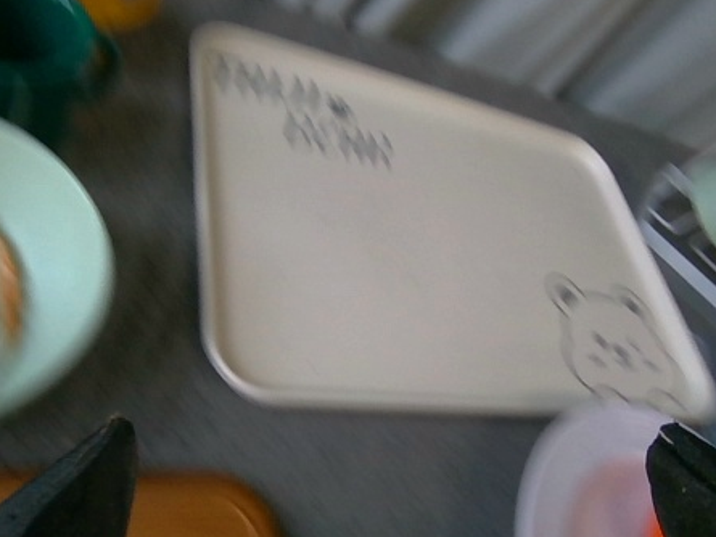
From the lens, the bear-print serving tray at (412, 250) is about 41.6 centimeters away.
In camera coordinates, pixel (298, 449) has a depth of 29.6 centimeters.
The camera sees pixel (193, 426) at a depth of 27.6 centimeters.
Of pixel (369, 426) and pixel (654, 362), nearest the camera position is pixel (369, 426).
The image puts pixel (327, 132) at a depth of 44.1 centimeters.
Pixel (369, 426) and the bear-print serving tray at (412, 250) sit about 13.4 centimeters from each other.
